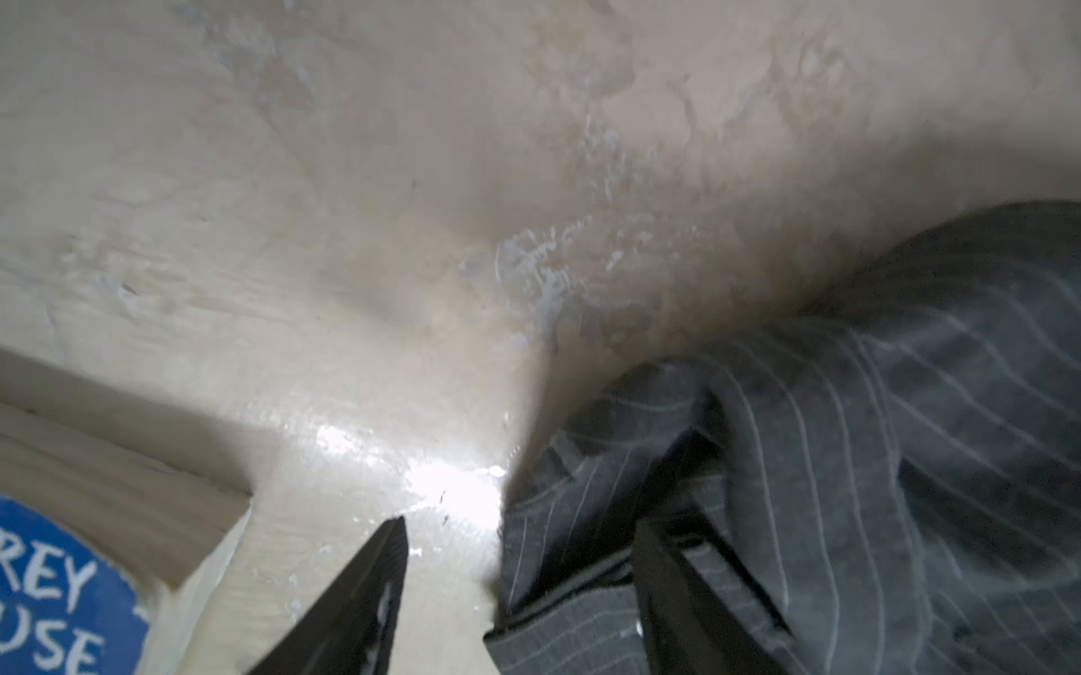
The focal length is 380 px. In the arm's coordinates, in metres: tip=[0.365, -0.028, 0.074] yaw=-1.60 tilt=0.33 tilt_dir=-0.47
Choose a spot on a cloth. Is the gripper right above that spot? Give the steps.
Cloth: at (850, 458)
Going straight down, the gripper lands at: (494, 431)
Gap right in the image ≈ 0.085 m
Gap up in the image ≈ 0.019 m (measured in the arm's xy plane; from this camera angle, the point appears below the landing spot)
Image right, in the arm's axes = (cos(yaw), sin(yaw)) = (cos(-1.60), sin(-1.60)) = (-0.029, -1.000)
Image up, in the arm's axes = (-sin(yaw), cos(yaw)) = (1.000, -0.029)
Move = gap right * image right + gap up * image up = 0.085 * (-0.029, -1.000) + 0.019 * (1.000, -0.029) = (0.017, -0.086) m
Target = tip + move = (0.365, -0.028) + (0.017, -0.086) = (0.382, -0.114) m
Distance to move = sqrt(0.017^2 + (-0.086)^2) = 0.088 m
Lined up (within 0.02 m)? 0.088 >= 0.02, so no
